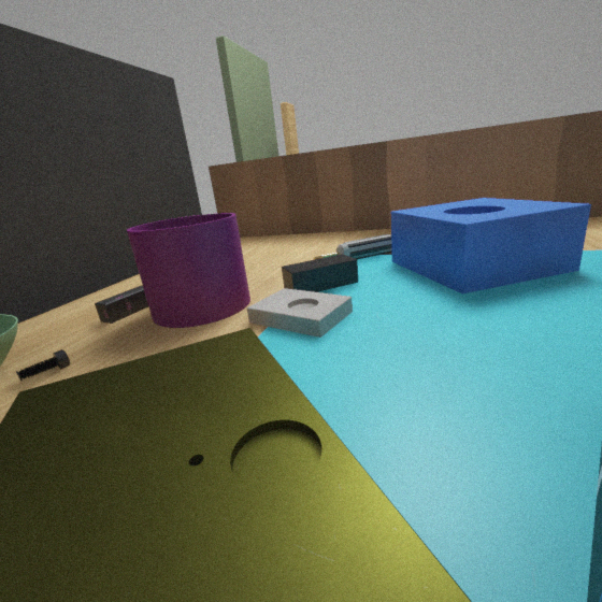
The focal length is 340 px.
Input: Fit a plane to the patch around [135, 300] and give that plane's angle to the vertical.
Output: 1°.
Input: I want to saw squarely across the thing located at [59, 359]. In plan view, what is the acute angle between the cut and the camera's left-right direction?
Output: 44°.
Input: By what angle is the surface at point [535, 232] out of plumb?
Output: 0°.
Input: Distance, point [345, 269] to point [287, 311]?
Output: 3.9 inches.
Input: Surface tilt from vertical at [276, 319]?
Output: 1°.
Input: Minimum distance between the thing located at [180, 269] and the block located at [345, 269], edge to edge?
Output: 1.4 inches.
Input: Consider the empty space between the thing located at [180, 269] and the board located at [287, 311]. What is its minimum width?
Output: 1.0 inches.
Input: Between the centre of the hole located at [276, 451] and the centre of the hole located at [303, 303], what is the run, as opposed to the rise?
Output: 6.2 inches.
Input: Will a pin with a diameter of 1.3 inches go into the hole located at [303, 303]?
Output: No.
